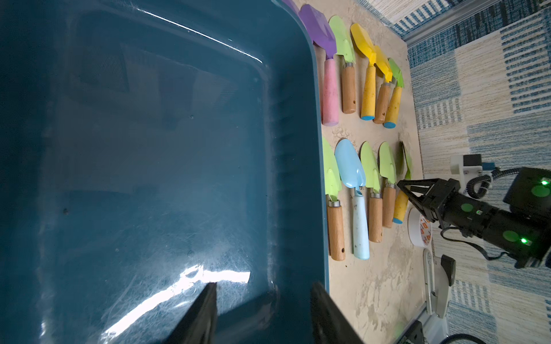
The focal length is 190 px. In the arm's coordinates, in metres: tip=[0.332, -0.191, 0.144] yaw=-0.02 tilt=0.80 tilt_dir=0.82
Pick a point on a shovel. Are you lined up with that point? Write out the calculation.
Shovel: at (353, 176)
Spot straight below the gripper: (198, 230)
Offset right in the image: about 0.258 m
Offset up in the image: about 0.057 m
Image right, in the arm's axes = (cos(yaw), sin(yaw)) = (cos(-0.02), sin(-0.02)) = (1.000, -0.020)
Image up, in the arm's axes = (-sin(yaw), cos(yaw)) = (0.020, 1.000)
Move = offset right * image right + offset up * image up = 0.258 * (1.000, -0.020) + 0.057 * (0.020, 1.000) = (0.259, 0.052) m
New position = tip + move = (0.332, -0.191) + (0.259, 0.052) = (0.591, -0.139) m
Distance to move = sqrt(0.259^2 + 0.052^2) = 0.264 m
Lined up (within 0.02 m)? 0.264 >= 0.02, so no
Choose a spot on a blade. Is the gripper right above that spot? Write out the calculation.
Blade: at (345, 49)
Spot straight below the gripper: (198, 230)
Offset right in the image: about 0.258 m
Offset up in the image: about 0.280 m
Image right, in the arm's axes = (cos(yaw), sin(yaw)) = (cos(-0.02), sin(-0.02)) = (1.000, -0.020)
Image up, in the arm's axes = (-sin(yaw), cos(yaw)) = (0.020, 1.000)
Move = offset right * image right + offset up * image up = 0.258 * (1.000, -0.020) + 0.280 * (0.020, 1.000) = (0.264, 0.275) m
New position = tip + move = (0.332, -0.191) + (0.264, 0.275) = (0.596, 0.084) m
Distance to move = sqrt(0.264^2 + 0.275^2) = 0.381 m
Lined up (within 0.02 m)? 0.381 >= 0.02, so no
